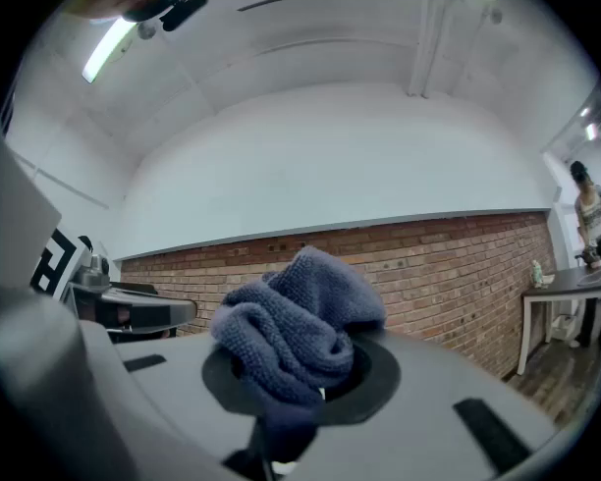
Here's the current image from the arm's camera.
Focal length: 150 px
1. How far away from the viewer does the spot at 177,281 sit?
~97.7 centimeters
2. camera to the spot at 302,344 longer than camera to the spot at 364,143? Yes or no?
No
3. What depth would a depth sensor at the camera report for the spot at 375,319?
~7.5 centimeters
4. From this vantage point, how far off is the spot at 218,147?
~109.2 centimeters
